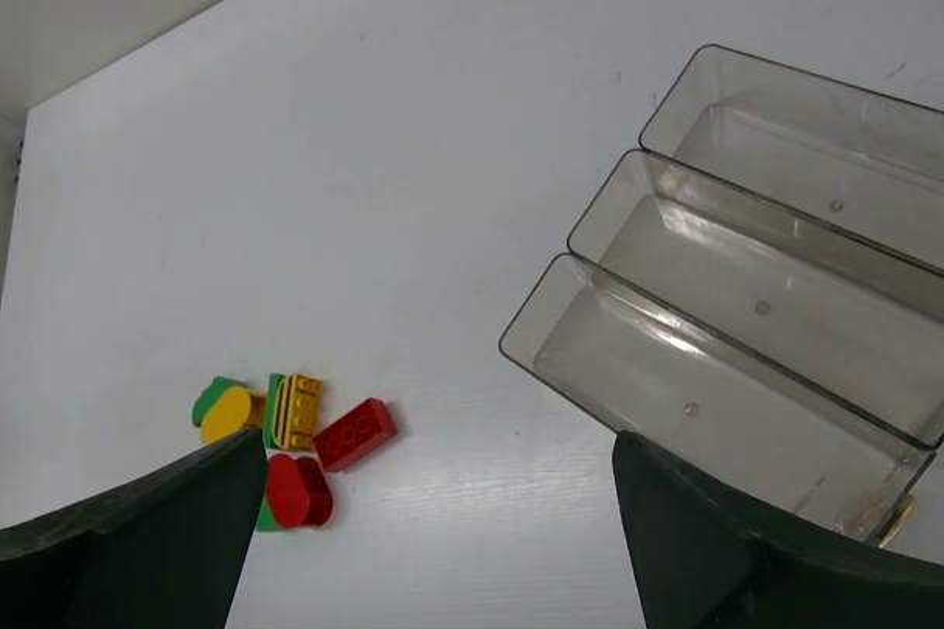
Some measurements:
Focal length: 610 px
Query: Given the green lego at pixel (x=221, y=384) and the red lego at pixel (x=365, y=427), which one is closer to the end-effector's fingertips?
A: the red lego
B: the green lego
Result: A
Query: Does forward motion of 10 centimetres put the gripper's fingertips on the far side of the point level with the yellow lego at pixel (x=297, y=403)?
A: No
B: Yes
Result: A
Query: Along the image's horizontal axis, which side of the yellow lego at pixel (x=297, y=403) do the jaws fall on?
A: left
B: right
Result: B
